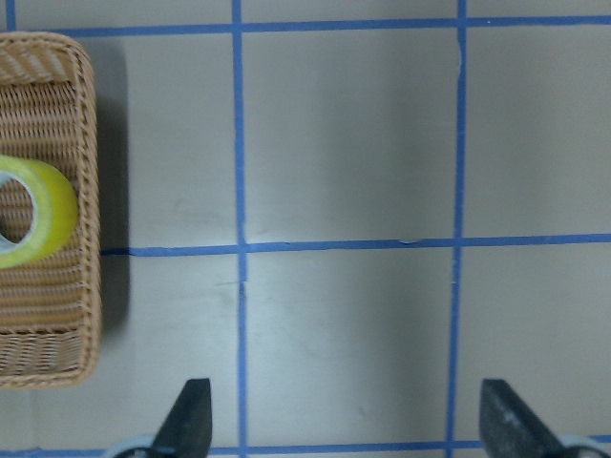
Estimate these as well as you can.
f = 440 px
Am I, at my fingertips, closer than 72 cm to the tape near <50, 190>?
Yes.
